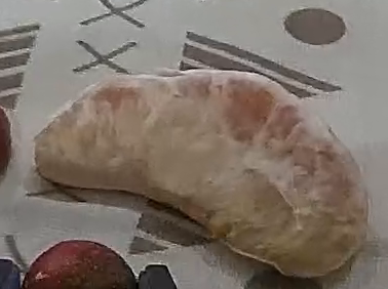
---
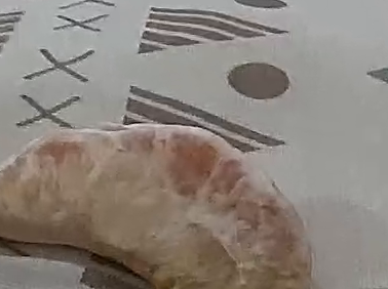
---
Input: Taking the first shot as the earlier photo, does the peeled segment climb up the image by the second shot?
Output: no
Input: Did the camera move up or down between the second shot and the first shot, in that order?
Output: down
